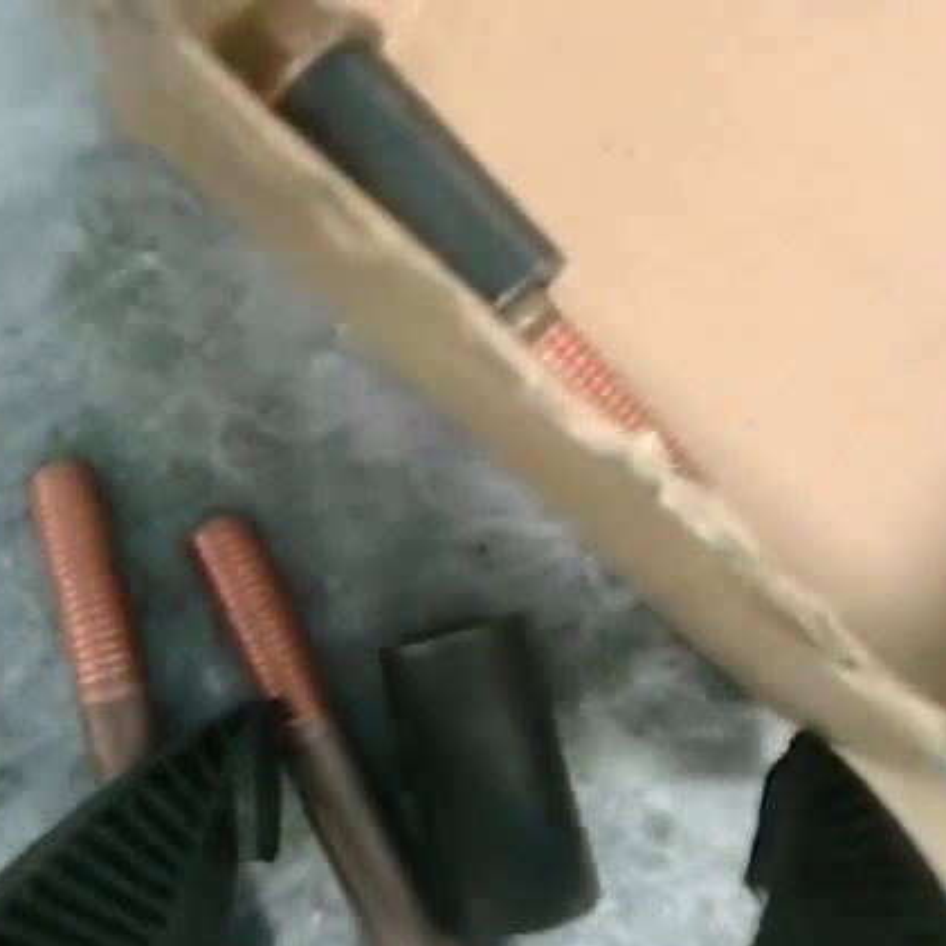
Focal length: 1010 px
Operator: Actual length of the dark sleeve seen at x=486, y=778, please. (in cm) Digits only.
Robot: 3.6
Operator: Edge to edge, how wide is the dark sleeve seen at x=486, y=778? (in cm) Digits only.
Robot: 2.0
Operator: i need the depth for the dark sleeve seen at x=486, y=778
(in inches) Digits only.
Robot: 4.6
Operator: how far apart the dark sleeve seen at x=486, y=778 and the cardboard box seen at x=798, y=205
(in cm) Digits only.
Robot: 8.6
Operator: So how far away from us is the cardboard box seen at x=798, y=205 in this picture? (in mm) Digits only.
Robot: 136
